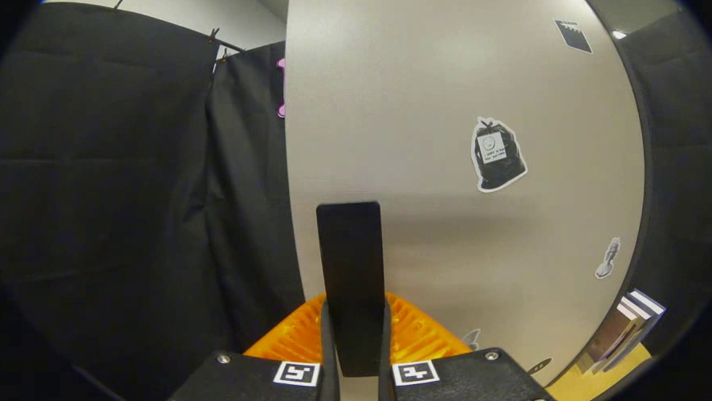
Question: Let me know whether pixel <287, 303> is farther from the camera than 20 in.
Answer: yes

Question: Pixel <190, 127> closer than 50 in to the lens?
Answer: yes

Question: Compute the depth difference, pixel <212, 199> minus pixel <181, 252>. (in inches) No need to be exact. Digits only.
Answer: 6

